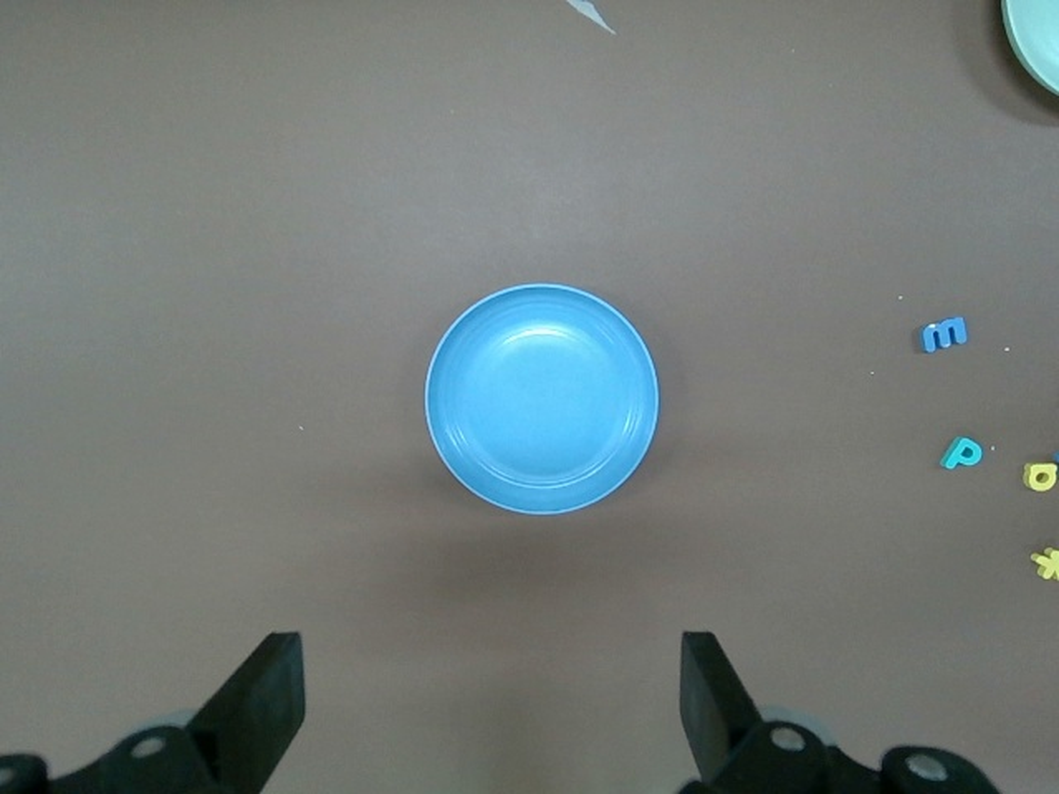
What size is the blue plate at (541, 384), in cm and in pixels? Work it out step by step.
Real span ≈ 19.6 cm
Edge pixels: (426, 399), (657, 399)
Span in pixels = 657 − 426 = 231 px
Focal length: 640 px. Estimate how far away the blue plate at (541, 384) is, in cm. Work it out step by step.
Distance = focal length × real span ÷ span in pixels = 640 × 19.6 ÷ 231 = 54.3 cm
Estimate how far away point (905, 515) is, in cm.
58.1
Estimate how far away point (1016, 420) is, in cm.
56.7
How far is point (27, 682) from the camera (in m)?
0.608
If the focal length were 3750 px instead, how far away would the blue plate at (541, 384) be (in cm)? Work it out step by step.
Distance = focal length × real span ÷ span in pixels = 3750 × 19.6 ÷ 231 = 318.2 cm
